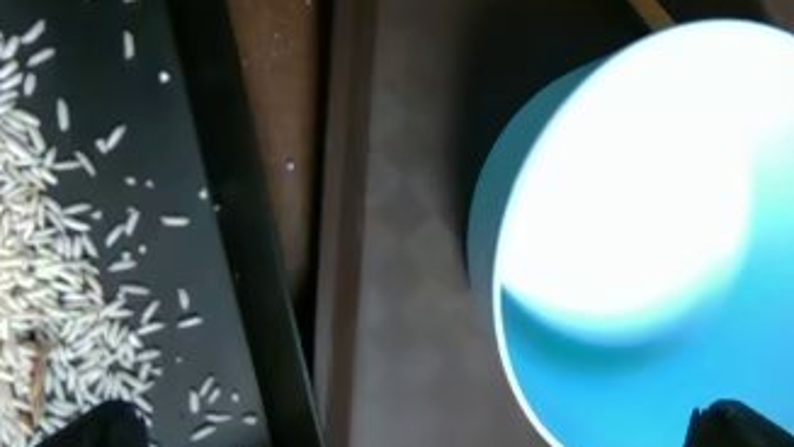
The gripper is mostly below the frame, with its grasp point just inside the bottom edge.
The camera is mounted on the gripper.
[INFO] remaining gripper advance to the pale-blue bowl @ 683,249: 13.4 centimetres.
[INFO] fingertips → the black tray @ 253,285: 11.3 centimetres.
[INFO] required lateral move for the pale-blue bowl @ 683,249: Right.
